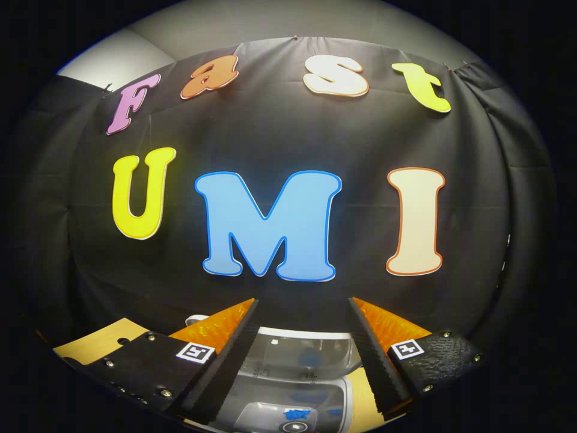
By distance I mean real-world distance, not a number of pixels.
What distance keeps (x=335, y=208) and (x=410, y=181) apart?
0.199m

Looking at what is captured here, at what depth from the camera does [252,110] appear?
41.6 centimetres

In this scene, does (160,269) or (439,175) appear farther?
(160,269)

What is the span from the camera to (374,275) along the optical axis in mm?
398

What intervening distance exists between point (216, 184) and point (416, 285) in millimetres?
571

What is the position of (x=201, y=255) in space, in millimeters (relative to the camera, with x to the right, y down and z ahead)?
(-219, 107, 437)

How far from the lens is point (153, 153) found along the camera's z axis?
432 millimetres

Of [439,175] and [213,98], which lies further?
[213,98]

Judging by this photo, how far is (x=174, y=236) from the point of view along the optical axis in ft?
1.439

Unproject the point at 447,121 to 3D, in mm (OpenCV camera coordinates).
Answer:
(471, -337, 360)

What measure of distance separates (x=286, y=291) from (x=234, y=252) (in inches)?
6.29

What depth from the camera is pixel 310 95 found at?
403 mm

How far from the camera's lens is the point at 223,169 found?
42.5 cm

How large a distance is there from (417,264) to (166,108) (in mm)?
898

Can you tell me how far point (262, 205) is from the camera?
41.9 centimetres

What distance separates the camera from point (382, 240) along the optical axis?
39.4 centimetres
